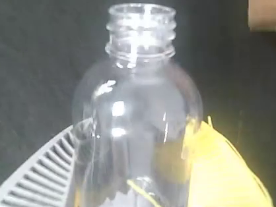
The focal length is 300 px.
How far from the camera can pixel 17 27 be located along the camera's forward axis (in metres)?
0.19

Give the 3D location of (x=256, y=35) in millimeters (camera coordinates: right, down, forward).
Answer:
(69, -40, 174)

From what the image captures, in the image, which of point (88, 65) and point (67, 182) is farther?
point (88, 65)

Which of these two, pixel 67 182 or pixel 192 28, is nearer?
pixel 67 182

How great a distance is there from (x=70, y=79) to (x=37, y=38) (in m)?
0.03

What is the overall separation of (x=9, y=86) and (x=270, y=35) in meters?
0.16

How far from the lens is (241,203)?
0.290ft

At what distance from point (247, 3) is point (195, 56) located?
42 millimetres

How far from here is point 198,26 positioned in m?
0.18

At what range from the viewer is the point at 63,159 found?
0.344 feet

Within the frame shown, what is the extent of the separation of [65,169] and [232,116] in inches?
4.53

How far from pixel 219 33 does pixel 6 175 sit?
0.16 m

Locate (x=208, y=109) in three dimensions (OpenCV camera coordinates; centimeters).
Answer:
(4.3, 0.3, 18.3)

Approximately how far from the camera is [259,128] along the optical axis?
0.598 feet

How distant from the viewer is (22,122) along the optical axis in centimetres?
19.7

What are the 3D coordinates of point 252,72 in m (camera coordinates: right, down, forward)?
(0.068, -0.019, 0.177)

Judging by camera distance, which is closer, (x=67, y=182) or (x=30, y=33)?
(x=67, y=182)

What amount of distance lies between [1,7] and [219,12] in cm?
13.4

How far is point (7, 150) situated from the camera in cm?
20.1

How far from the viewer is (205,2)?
0.17 m

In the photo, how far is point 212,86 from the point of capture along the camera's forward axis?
181 mm
